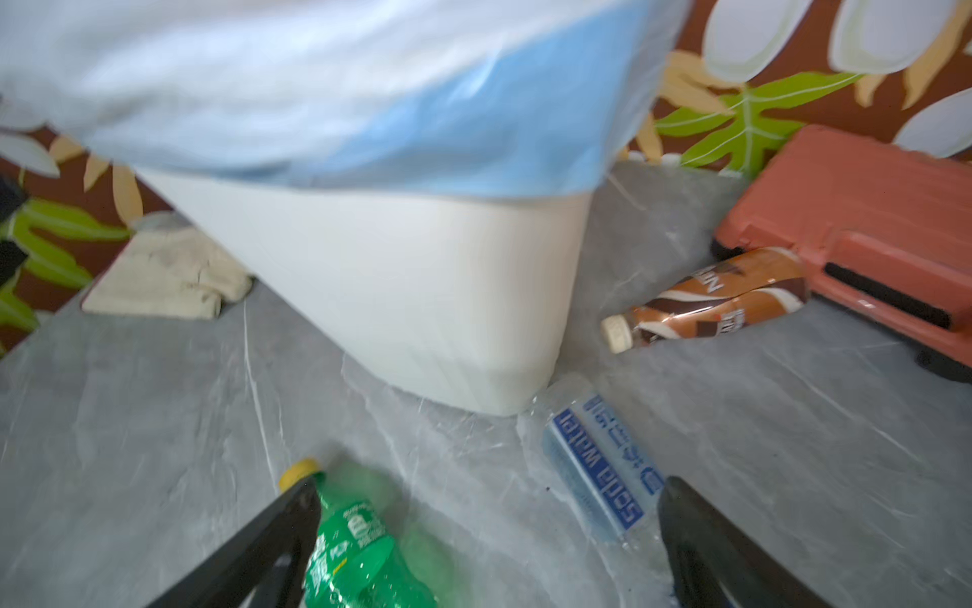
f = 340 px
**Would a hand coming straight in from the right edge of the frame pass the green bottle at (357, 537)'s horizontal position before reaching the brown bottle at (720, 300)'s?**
no

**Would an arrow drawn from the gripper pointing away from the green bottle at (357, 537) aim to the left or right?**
right

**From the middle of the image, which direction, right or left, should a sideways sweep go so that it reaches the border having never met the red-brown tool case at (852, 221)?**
left

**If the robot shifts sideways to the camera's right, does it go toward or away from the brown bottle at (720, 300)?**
toward

